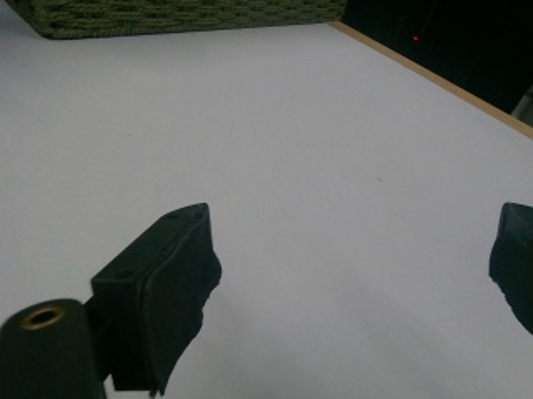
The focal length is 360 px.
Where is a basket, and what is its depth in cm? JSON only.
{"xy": [62, 19], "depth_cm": 28.1}
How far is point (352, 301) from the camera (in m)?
0.178
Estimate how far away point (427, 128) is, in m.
0.344
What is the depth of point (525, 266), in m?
0.083
